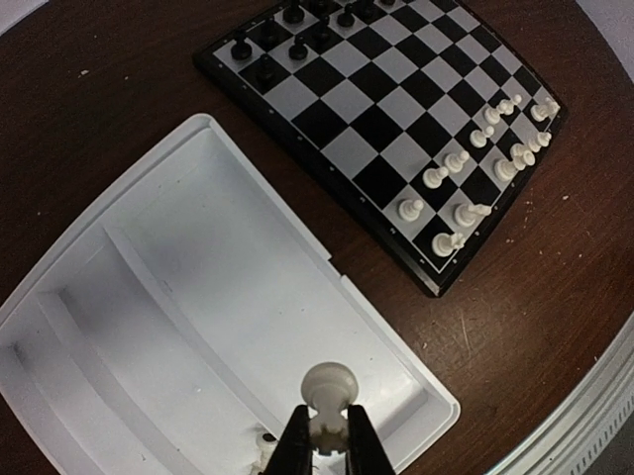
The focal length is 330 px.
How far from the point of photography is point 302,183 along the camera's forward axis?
250mm

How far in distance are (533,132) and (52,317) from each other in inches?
17.52

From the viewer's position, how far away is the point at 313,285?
239 millimetres

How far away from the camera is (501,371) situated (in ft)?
0.838

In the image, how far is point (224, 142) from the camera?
20.4 cm

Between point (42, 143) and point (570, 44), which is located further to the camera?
point (570, 44)

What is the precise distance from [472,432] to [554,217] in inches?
8.81

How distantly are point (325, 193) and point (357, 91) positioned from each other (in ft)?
0.291

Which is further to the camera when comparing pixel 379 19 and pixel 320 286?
pixel 379 19

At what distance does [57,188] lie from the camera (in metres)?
0.220

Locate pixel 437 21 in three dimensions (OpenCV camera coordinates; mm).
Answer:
(114, -231, 275)

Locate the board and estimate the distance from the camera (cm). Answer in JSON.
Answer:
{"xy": [396, 110], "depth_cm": 25.2}

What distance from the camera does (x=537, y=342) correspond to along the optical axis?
0.867ft

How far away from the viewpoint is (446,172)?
0.808 ft

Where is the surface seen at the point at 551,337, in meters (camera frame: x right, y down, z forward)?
(0.220, 0.089, 0.267)

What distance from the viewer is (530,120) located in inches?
10.83

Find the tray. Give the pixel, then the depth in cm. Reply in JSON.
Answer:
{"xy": [199, 328], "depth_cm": 22.3}

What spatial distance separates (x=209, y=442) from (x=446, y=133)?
0.311 m

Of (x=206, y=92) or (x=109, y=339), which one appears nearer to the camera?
(x=109, y=339)
